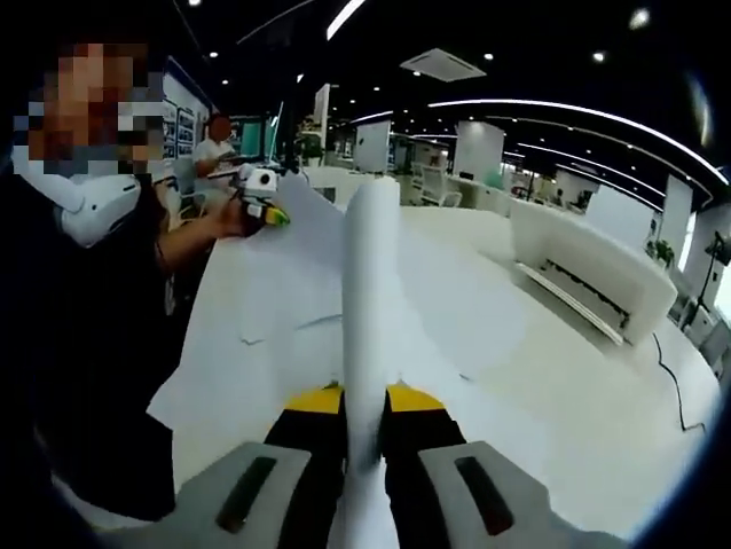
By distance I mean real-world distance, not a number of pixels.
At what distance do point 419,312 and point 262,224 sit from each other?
1.243 ft

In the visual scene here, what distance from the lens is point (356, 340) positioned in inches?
3.73

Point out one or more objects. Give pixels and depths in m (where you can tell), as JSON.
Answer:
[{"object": "curled sheet", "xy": [371, 285], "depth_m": 0.098}, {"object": "cable", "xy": [674, 377]}, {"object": "printer", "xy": [596, 280]}]

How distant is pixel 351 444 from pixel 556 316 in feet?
1.29

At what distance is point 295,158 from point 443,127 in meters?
5.44

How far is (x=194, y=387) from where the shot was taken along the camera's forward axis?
0.16 meters

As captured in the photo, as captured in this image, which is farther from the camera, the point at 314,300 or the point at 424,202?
the point at 424,202

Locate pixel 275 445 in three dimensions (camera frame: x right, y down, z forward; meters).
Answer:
(-0.029, 0.056, 0.060)

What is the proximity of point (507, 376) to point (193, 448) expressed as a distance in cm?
30.1

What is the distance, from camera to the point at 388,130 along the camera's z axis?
224.4 cm

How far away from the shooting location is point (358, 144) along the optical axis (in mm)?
2916

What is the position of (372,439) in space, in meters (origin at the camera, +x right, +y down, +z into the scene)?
(0.003, 0.071, 0.086)

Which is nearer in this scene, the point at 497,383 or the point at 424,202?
the point at 497,383

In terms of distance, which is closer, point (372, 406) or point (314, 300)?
point (372, 406)

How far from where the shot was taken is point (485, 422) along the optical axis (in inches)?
6.40

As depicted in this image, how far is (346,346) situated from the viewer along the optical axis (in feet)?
0.32

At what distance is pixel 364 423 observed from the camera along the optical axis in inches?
3.41

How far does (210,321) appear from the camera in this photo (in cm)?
24.8
